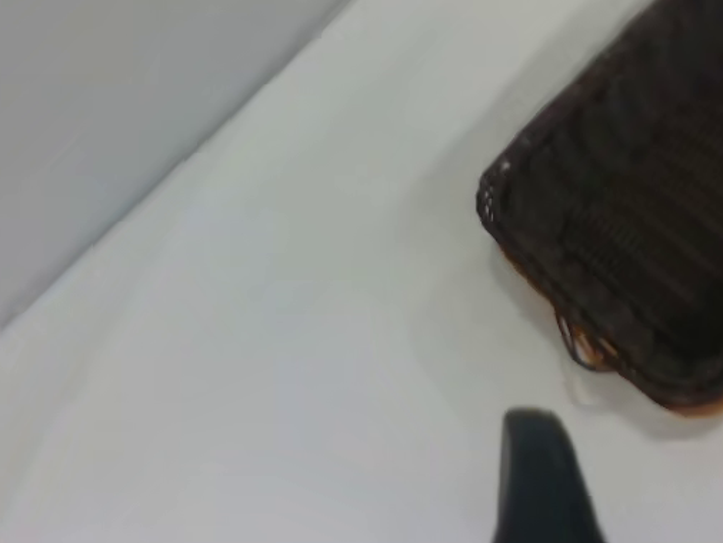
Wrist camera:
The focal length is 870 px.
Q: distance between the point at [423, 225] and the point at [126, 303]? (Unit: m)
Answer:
0.274 m
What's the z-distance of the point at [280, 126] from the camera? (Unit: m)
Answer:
0.784 m
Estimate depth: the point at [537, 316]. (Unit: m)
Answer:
0.668 m
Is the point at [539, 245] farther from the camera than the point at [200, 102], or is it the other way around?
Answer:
the point at [200, 102]
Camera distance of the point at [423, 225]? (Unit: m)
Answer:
0.717 m
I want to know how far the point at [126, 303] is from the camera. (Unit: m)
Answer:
0.779 m
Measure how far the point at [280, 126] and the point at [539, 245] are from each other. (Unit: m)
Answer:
0.317 m
